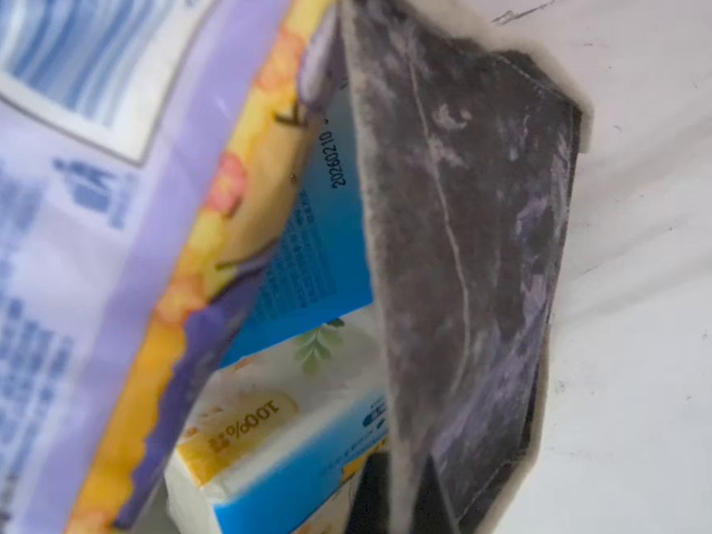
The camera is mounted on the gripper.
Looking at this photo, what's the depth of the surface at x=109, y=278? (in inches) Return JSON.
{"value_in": 3.0}
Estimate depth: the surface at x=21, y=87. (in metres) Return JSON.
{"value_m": 0.069}
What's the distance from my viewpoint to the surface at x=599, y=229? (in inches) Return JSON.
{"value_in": 13.2}
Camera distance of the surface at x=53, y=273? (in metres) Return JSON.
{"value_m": 0.075}
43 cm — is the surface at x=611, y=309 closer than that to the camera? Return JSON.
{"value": true}
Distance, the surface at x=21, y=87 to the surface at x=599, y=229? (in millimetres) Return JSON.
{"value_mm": 331}
